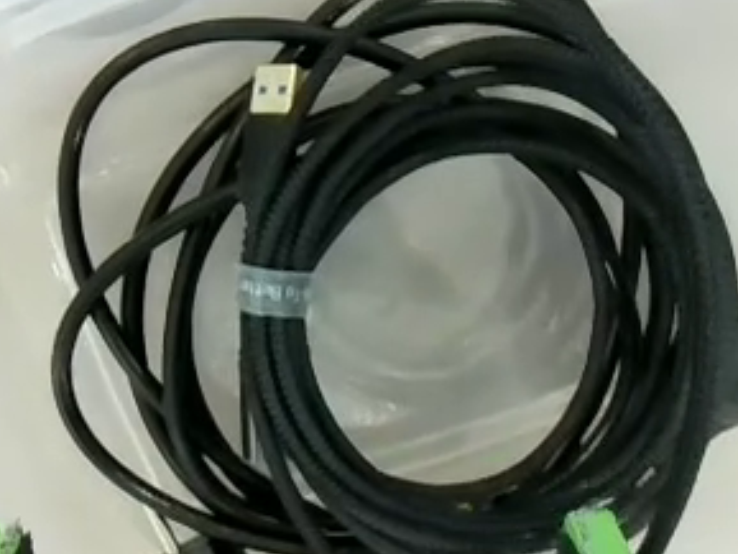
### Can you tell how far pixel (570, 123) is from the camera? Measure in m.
0.230

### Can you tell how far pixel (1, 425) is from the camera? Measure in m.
0.254

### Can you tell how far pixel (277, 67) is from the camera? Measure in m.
0.219

